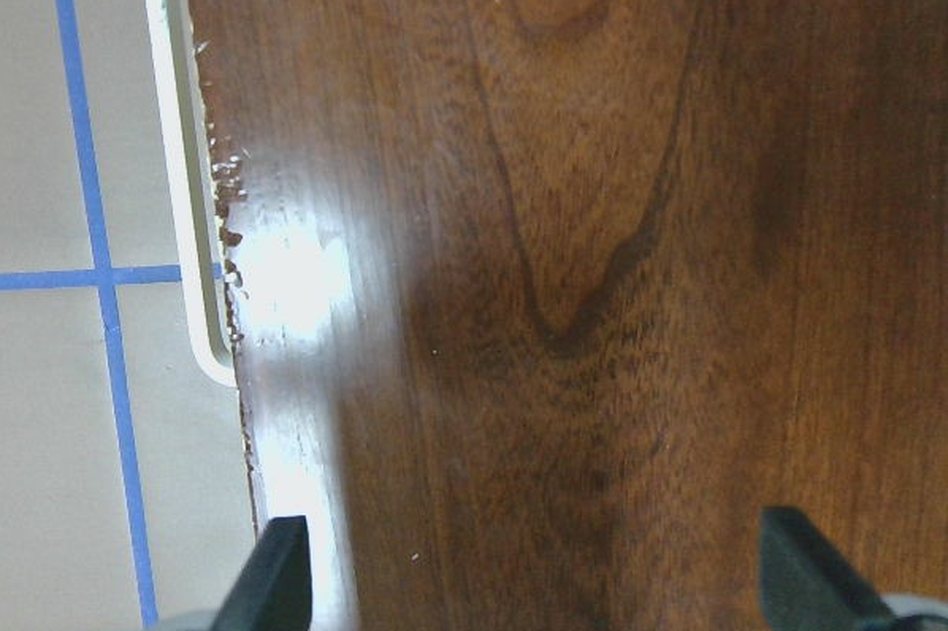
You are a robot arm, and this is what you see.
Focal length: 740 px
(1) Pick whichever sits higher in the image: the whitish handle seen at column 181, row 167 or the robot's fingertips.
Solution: the whitish handle seen at column 181, row 167
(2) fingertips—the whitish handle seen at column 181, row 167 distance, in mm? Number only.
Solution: 223
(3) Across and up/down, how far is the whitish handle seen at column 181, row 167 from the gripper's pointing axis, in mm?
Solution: left 135, up 81
